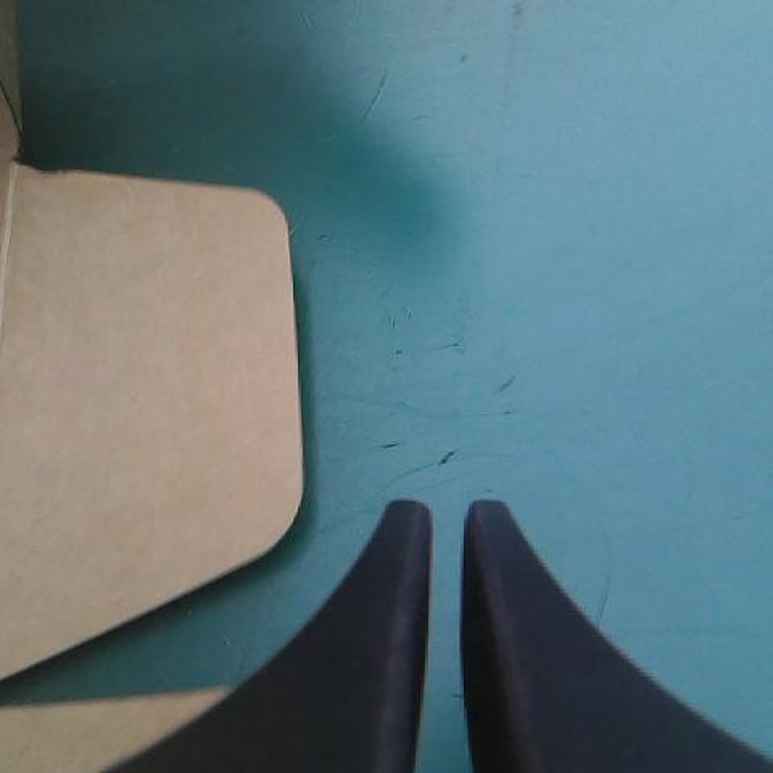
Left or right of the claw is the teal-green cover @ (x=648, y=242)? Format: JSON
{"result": "right"}

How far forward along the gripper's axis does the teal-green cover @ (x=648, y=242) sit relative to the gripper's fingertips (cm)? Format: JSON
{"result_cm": 17.3}

